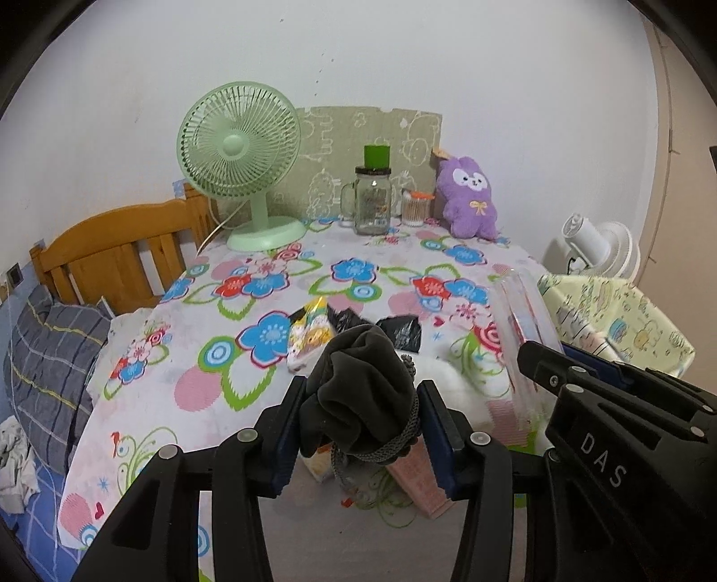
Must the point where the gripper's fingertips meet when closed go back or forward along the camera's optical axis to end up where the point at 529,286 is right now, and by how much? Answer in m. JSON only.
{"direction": "forward", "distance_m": 0.024}

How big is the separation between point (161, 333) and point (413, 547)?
360 millimetres

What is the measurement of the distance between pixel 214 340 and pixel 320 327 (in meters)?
0.143

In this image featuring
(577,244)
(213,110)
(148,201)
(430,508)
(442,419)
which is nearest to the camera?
(442,419)

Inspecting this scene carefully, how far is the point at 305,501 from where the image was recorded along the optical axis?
0.159 m

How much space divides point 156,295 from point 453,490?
3.050ft

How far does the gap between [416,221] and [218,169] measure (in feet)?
1.450

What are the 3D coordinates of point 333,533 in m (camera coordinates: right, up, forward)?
(-0.019, -0.147, 0.140)

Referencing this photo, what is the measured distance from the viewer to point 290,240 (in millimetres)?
523

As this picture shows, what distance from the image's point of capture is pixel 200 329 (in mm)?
306

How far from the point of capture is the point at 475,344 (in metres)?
0.292

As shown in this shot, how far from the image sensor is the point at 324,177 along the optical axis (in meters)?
0.600

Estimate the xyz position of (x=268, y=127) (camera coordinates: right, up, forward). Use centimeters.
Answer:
(-14.5, 28.8, 34.1)

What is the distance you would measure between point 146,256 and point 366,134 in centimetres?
69.1

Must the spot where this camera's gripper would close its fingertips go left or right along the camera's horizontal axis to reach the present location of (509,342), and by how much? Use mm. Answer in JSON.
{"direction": "right", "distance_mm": 89}

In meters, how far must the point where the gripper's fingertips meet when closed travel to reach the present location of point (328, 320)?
0.137

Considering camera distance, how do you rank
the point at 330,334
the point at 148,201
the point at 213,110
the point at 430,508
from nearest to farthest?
the point at 430,508 → the point at 330,334 → the point at 213,110 → the point at 148,201

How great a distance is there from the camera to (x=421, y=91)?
0.485 metres

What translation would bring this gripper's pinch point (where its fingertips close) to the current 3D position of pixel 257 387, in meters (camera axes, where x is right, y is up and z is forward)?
(-0.098, -0.036, 0.112)

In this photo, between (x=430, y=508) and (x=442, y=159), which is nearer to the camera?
(x=430, y=508)

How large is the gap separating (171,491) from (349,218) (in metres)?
0.664

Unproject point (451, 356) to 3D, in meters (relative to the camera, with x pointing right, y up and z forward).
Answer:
(0.095, -0.046, 0.277)

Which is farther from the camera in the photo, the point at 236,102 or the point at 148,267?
the point at 148,267

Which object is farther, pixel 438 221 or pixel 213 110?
pixel 438 221

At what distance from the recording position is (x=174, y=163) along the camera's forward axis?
50.2 cm

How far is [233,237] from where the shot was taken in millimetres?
512

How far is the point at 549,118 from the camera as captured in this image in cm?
50.7
